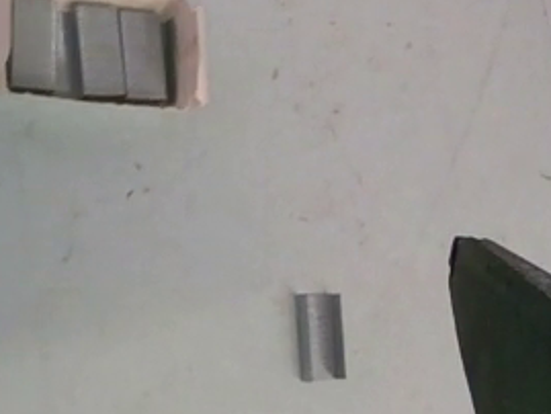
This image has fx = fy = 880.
Q1. Out of the surface at (80, 232) and the surface at (502, 398), which one is the farther away?
A1. Probably the surface at (80, 232).

Q2. Which has the lower depth value, the surface at (230, 158) or the surface at (509, 351)?
A2. The surface at (509, 351) is closer to the camera.

Q3. depth from camera for the surface at (232, 345)
A rough figure will do.
A3. Roughly 26 centimeters.

Q4. What's the 3D distance the surface at (17, 167) to the surface at (232, 345)? A rough figure will do.
A4. Somewhere around 8 centimeters.

Q5. Less than 38 centimeters between the lens and the surface at (17, 167)? True or false?
A5. True

Q6. Please determine how far apart the surface at (302, 199) and the surface at (80, 232) are. A rough figure will do.
A6. 7 centimeters

Q7. Tell me the distance from the camera to the surface at (302, 199). A rough figure will do.
A7. 28 centimeters or so.

